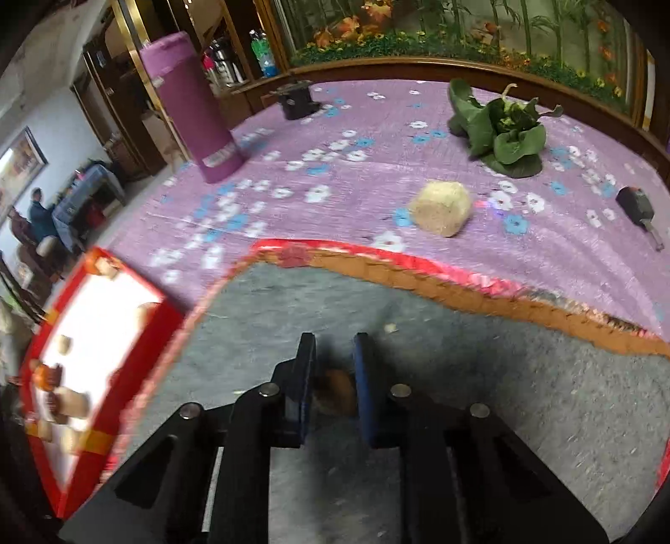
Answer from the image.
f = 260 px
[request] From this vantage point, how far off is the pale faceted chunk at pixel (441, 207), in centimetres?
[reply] 15.1 centimetres
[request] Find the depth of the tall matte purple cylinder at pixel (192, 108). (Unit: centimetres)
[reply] 22.1 centimetres
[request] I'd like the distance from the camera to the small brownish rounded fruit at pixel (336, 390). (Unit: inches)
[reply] 4.0 inches
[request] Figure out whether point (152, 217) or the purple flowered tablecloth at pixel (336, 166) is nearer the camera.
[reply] the purple flowered tablecloth at pixel (336, 166)
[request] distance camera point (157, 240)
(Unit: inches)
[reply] 10.1 inches
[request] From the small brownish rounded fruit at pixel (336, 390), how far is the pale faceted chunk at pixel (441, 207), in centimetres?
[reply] 12.3 centimetres
